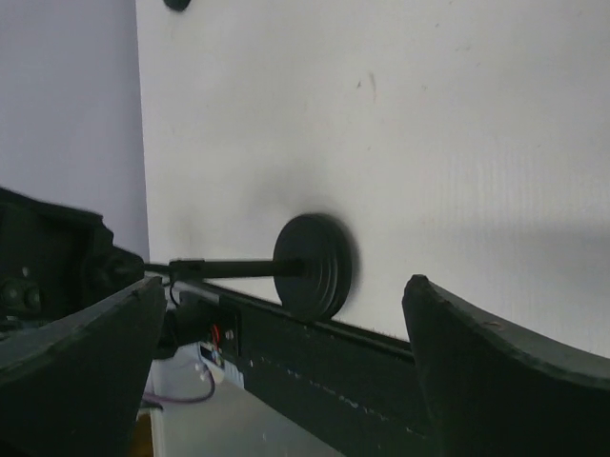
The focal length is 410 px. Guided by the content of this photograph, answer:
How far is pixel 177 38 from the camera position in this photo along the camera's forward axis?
2.228ft

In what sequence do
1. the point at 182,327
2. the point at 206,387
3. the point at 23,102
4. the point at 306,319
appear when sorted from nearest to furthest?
the point at 306,319
the point at 182,327
the point at 206,387
the point at 23,102

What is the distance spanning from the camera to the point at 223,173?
590 mm

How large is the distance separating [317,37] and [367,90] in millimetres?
93

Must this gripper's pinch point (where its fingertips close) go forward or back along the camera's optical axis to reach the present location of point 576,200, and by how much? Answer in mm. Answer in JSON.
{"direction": "forward", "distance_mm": 107}

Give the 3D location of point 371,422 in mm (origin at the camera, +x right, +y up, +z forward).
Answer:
(64, -189, 400)

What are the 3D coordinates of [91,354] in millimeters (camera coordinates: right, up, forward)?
(-48, -28, 90)

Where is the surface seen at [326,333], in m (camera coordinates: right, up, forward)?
(0.023, -0.114, 0.445)

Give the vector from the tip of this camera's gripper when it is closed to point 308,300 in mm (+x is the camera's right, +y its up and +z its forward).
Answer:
(10, -55, 272)

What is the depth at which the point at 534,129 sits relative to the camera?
272 mm

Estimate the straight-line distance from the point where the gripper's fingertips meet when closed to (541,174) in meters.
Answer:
0.207

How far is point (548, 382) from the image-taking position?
68mm

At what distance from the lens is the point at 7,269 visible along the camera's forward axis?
0.245 m

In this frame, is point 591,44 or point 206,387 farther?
point 206,387

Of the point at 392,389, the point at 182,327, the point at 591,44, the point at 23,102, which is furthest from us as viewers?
the point at 23,102

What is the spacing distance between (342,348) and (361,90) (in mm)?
254

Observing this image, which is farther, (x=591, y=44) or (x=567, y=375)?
(x=591, y=44)

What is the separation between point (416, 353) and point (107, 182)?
850 millimetres

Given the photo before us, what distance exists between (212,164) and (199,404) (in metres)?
0.425

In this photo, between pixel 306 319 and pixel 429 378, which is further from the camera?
pixel 306 319

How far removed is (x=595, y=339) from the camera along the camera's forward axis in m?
0.254

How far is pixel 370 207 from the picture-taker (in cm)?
38.4

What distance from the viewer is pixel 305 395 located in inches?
18.72

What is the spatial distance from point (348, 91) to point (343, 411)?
32.4cm

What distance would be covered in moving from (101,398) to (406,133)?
1.013 feet

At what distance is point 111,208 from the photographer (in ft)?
2.782

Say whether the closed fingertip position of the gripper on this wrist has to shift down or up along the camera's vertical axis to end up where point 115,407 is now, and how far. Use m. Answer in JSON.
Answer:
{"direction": "down", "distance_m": 0.027}
